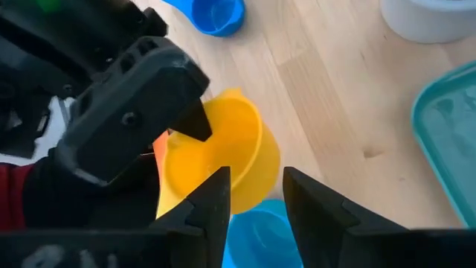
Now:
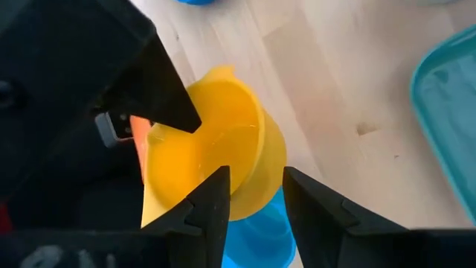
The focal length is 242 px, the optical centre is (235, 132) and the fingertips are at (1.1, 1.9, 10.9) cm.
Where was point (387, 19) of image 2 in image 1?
[390, 56]
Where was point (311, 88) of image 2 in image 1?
[321, 114]
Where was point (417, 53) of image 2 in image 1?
[418, 87]
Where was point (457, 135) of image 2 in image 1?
[457, 161]
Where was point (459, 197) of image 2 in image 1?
[460, 217]
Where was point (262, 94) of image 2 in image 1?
[276, 116]
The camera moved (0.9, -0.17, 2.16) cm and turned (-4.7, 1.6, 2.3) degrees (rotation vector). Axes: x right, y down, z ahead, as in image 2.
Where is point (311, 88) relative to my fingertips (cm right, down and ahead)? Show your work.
In image 1: (321, 114)
Lens distortion: small
With the camera's turn undone = (321, 114) rotated by (4.7, -1.6, -2.3) degrees = (313, 91)
Shift in y = 91 − 88 = 3 px, too small to triangulate
Depth ≈ 23.4 cm
Right of the camera = (x − centre x) × depth ÷ focal length = (311 − 235) × 23.4 ÷ 242 = 7.3 cm
Down from the camera = (y − centre y) × depth ÷ focal length = (88 − 132) × 23.4 ÷ 242 = -4.3 cm
Offset = (right, down, depth) − fingertips = (7.3, -4.3, 23.4) − (1.1, 1.9, 10.9) = (6.2, -6.2, 12.5) cm
Between the fingers? no
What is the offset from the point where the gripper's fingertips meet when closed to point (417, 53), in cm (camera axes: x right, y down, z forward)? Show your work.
In image 1: (418, 87)
Lens distortion: small
With the camera's turn undone = (418, 87) rotated by (4.7, -1.6, -2.3) degrees = (409, 60)
Shift in x = 409 − 417 = -8 px, too small to triangulate
Depth ≈ 19.4 cm
Right of the camera ≈ 14.8 cm
Down from the camera ≈ -6.5 cm
Offset = (right, down, depth) − fingertips = (14.8, -6.5, 19.4) − (1.1, 1.9, 10.9) = (13.7, -8.4, 8.5) cm
Between the fingers? no
